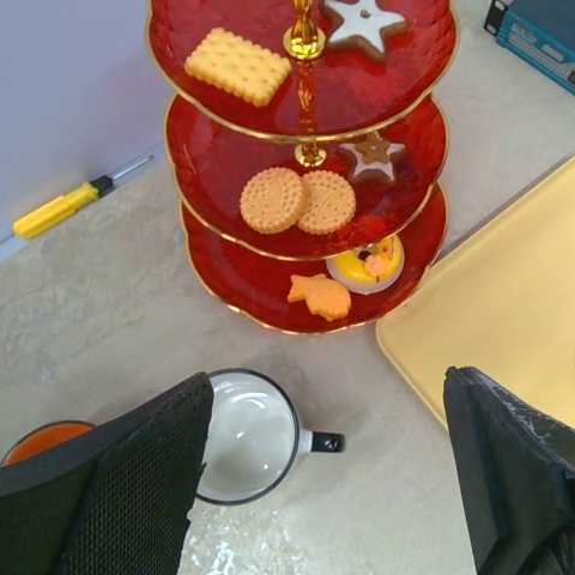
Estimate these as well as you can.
**If you cropped inward from the right edge of this photo, which would be cut off first, the white mug or the white star biscuit at pixel (350, 36)?**
The white star biscuit.

**In the camera view, which side of the white mug, left or right, faces away from the gripper?**
Left.

**Reading the picture as a north-up map, is the white mug further north than the white star biscuit at pixel (350, 36)?**
No.

**If a tool must reach the white star biscuit at pixel (350, 36) from the side not facing the square yellow biscuit at pixel (234, 65), is that right or left, from the camera's view?**
Right.

**To place a cup beside the tan biscuit at pixel (328, 212) on the side away from the square yellow biscuit at pixel (234, 65), should it go left or right of the tan biscuit at pixel (328, 212) in the image?**
Right.

